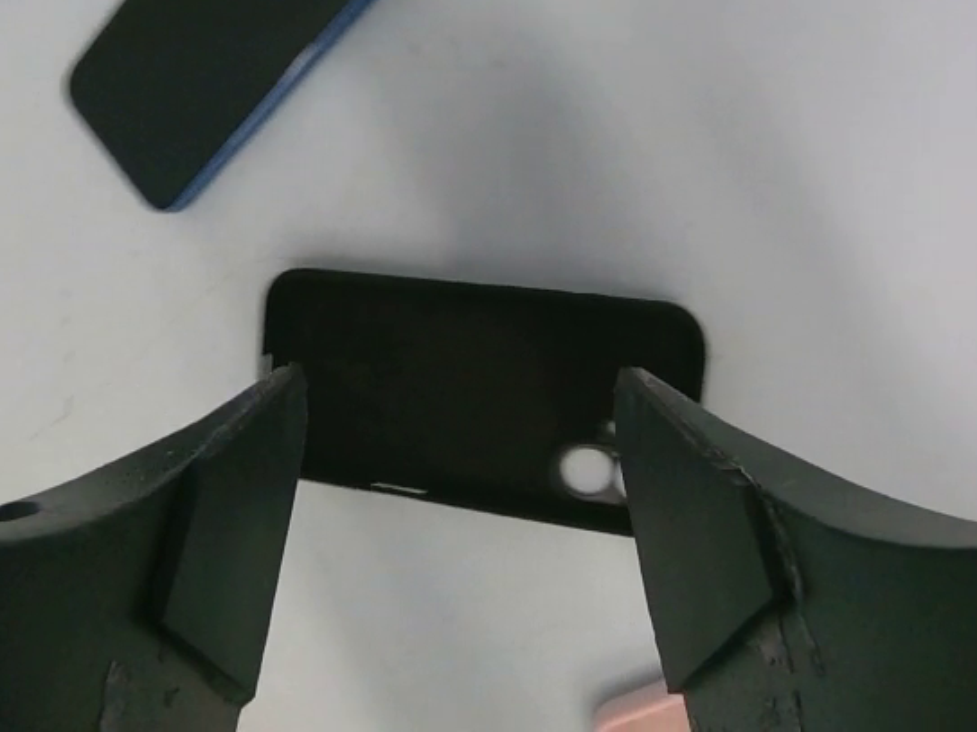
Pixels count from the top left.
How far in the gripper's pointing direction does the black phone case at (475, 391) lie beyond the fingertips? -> Roughly 4.6 cm.
